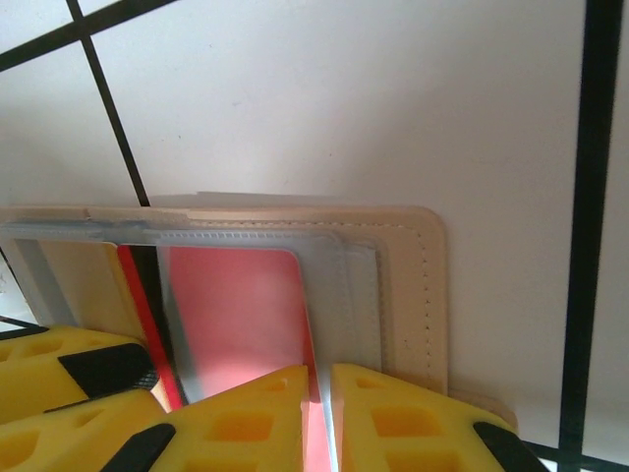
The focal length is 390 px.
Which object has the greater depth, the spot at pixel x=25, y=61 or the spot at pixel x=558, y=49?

The spot at pixel x=25, y=61

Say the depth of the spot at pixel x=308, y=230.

8.2 cm

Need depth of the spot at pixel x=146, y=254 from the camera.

10.2 cm

